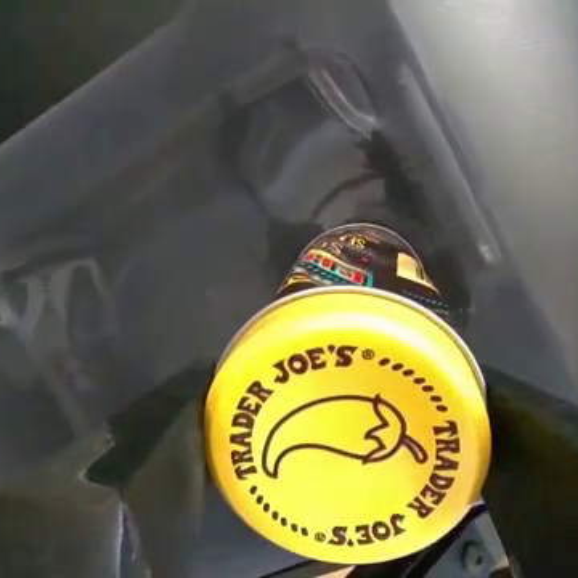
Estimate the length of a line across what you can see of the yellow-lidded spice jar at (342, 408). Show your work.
True size ~ 4.5 cm
Opposite edges: (214, 479), (463, 342)
Size in the image = sqrt((463 - 214)**2 + (479 - 342)**2) = 284 px
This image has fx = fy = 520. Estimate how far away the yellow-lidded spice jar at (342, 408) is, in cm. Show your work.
Distance from the camera = focal length * true size / size in the image = 520 * 4.5 / 284 = 8.2 cm
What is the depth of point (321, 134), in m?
0.18
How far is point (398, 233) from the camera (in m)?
0.18
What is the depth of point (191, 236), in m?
0.20
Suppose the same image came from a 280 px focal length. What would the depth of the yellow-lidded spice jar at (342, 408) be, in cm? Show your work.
Distance from the camera = focal length * true size / size in the image = 280 * 4.5 / 284 = 4.4 cm
